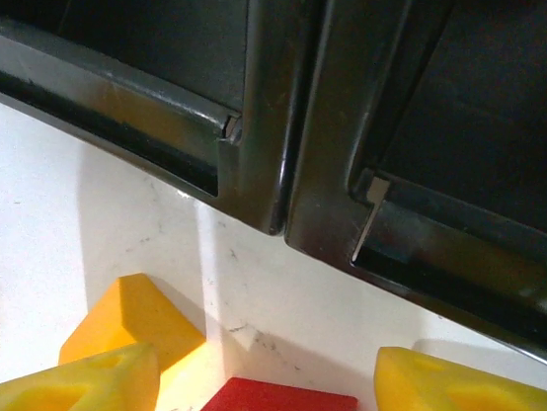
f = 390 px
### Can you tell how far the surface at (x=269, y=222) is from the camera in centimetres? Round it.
8 centimetres

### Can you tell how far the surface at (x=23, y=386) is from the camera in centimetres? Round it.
7 centimetres

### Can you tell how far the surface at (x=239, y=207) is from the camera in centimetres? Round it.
8 centimetres

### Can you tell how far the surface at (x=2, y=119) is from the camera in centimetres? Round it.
15 centimetres

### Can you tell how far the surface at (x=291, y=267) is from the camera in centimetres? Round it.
12 centimetres

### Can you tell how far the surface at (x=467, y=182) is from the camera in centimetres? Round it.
10 centimetres

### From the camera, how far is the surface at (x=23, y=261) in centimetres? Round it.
14 centimetres

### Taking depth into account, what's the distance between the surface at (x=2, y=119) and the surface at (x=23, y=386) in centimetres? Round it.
12 centimetres

